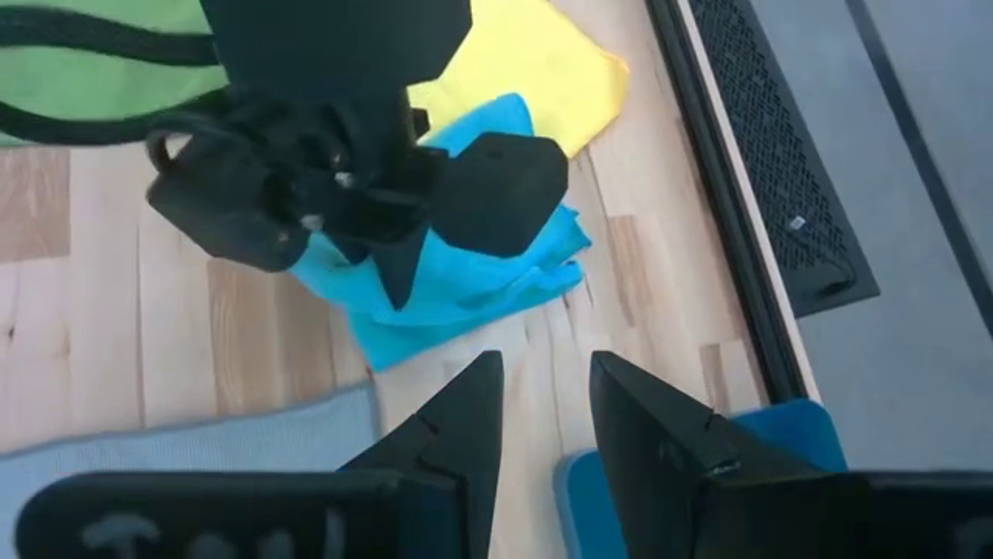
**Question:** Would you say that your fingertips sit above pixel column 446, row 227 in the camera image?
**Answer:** No

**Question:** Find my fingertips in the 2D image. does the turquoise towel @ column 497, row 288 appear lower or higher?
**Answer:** Higher

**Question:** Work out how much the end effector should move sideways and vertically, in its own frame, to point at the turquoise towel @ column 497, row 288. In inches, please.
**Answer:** Left 0.5 inches / down 3.1 inches

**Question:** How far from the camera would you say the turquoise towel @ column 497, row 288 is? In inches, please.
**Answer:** 14.6 inches

